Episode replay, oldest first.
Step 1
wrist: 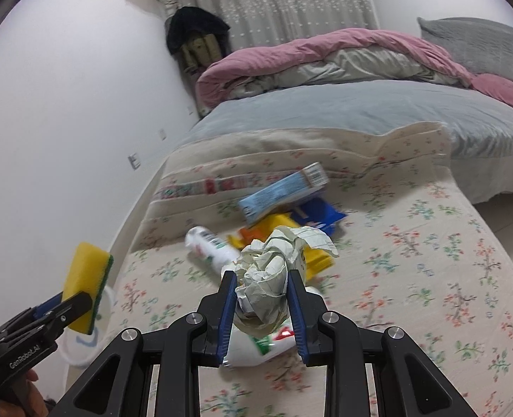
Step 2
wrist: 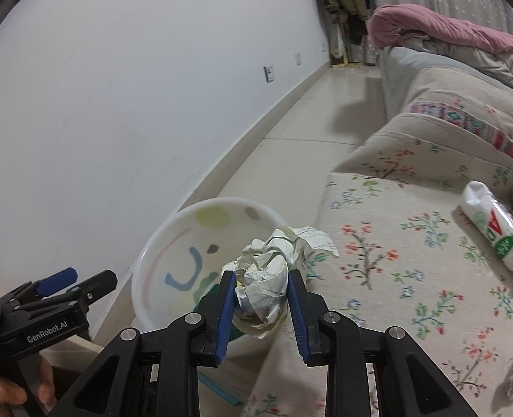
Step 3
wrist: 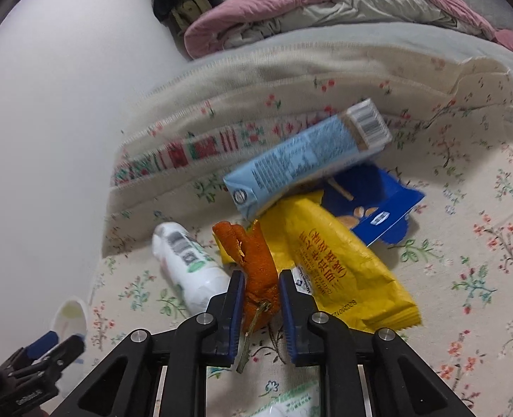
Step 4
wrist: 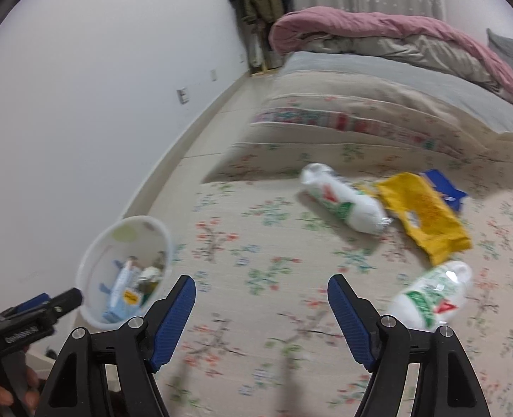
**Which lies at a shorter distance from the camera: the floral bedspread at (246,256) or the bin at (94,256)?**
The floral bedspread.

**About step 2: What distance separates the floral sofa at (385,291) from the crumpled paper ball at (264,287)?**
Approx. 9.6 cm.

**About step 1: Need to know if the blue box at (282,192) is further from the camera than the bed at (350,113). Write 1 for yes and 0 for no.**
0

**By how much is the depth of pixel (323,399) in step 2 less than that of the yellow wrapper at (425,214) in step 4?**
9.5 cm.

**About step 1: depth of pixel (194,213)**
Approx. 33.5 cm.

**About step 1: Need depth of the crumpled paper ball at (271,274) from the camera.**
Approx. 11.2 cm.

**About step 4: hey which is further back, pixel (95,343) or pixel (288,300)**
Pixel (288,300).

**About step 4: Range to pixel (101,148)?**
Approx. 58.2 cm.

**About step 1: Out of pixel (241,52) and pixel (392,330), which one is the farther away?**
Pixel (241,52).

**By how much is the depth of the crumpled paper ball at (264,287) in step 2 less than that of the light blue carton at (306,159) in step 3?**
2.2 cm.

